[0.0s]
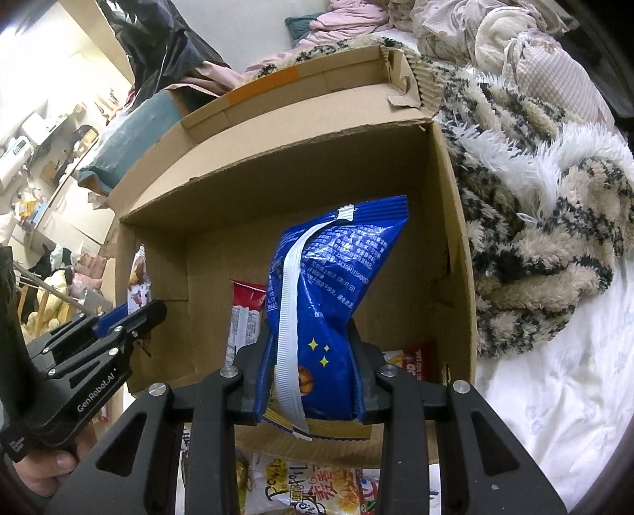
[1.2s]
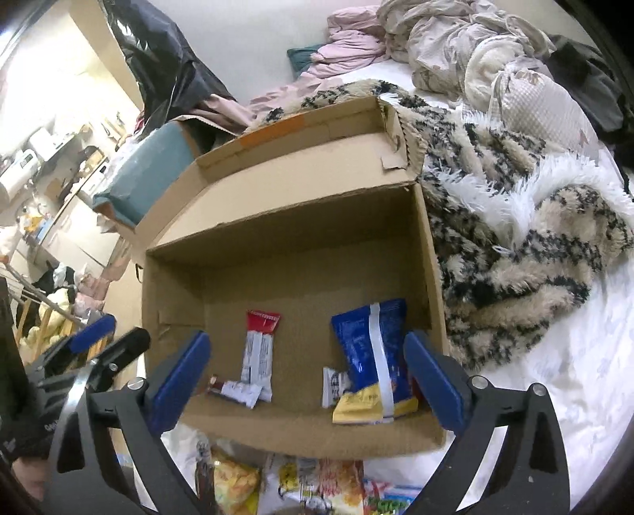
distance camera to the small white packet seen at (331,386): 218 millimeters
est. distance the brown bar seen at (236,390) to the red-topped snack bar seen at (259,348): 59 millimeters
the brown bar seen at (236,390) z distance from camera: 240 millimeters
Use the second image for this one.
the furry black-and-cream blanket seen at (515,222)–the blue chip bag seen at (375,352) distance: 171 millimeters
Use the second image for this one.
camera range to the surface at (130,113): 2089 millimeters
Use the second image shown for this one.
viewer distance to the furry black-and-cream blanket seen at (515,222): 155 millimeters
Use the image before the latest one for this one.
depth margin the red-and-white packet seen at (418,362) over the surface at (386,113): 52 millimeters
